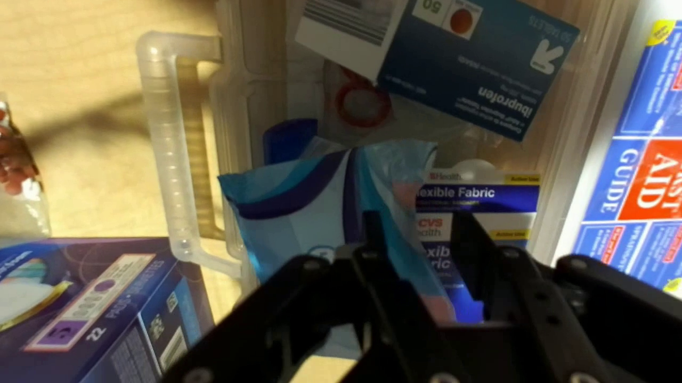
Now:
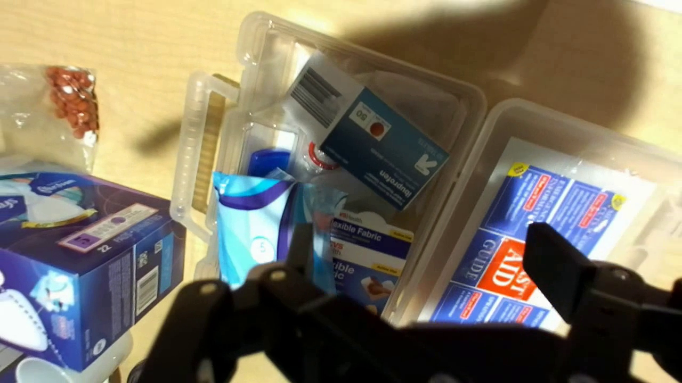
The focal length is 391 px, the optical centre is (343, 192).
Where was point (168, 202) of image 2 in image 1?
[166, 239]
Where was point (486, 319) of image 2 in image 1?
[632, 257]
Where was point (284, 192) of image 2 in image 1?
[338, 170]
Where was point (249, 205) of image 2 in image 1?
[287, 206]
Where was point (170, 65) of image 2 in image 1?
[104, 49]
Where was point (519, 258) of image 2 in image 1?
[671, 163]
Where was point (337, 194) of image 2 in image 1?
[423, 148]
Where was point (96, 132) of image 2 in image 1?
[36, 178]
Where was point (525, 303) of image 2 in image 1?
[680, 220]
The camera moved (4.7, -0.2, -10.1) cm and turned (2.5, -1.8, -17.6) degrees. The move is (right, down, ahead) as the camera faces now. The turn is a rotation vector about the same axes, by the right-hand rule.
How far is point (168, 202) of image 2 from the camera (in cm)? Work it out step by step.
Same point in image 1: (166, 239)
Lens distortion: small
With the camera's turn undone = (166, 239) rotated by (-2.5, 1.8, 17.6) degrees = (172, 202)
Disparity in x = 172 - 168 = 4 px, too small to triangulate
Depth ~ 39.6 cm
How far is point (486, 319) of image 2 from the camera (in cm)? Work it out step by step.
Same point in image 1: (632, 257)
Lens distortion: small
With the camera's turn undone = (632, 257) rotated by (-2.5, 1.8, 17.6) degrees = (618, 366)
Disparity in x = 618 - 486 = 132 px
Pixels from centre = 618 - 343 = 275 px
Depth = (focal length * move right - pixels from centre * move ahead) / disparity = (391 * 4.7 - 275 * (-10.1)) / 132 = (1837.7 - (-2777.5)) / 132 = 4615.2 / 132 = 35.0 cm
